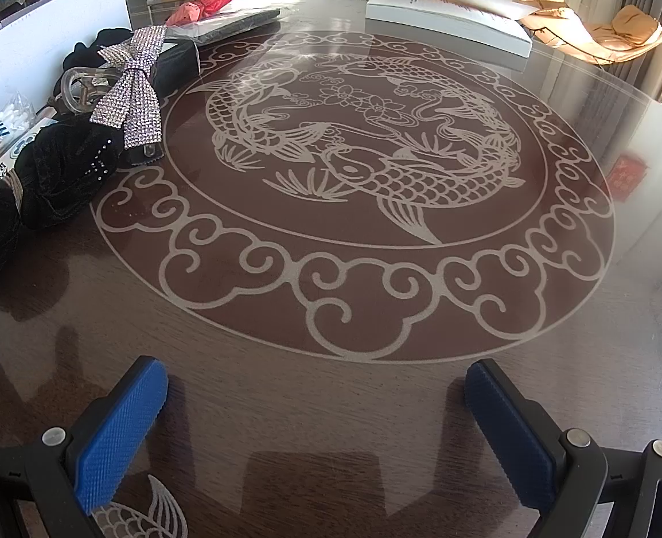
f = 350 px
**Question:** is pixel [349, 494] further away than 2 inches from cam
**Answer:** Yes.

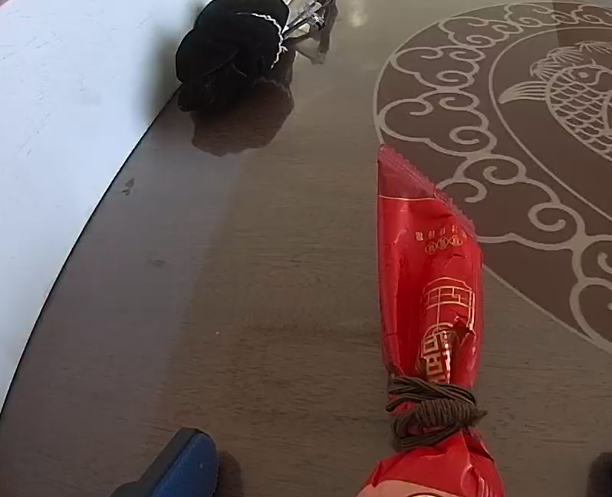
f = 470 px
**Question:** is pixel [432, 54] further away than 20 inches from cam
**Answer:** No.

